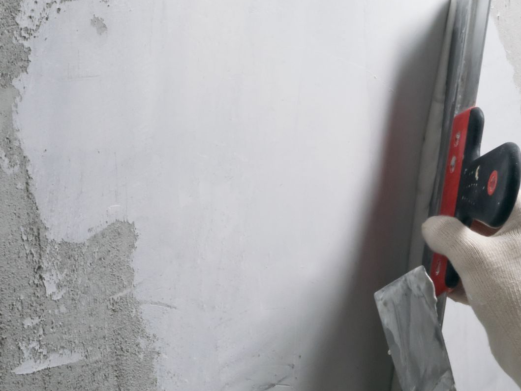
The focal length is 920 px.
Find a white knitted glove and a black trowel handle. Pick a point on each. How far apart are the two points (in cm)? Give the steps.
White knitted glove: pixel (514, 284), depth ≈ 76.7 cm
Black trowel handle: pixel (488, 192), depth ≈ 76.5 cm
Offset in the image plane ≈ 8.0 cm
Depth offset = 76.7 − 76.5 = 0.2 cm
Distance = √(offset in the image plane² + depth offset²) = √(8.0² + 0.2²) = 8.0 cm
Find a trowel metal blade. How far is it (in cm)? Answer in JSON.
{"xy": [436, 154], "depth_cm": 90.7}
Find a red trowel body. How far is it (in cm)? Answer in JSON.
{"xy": [475, 186], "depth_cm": 79.7}
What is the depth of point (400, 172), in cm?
91.2
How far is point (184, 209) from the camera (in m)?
0.771
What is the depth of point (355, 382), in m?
0.910
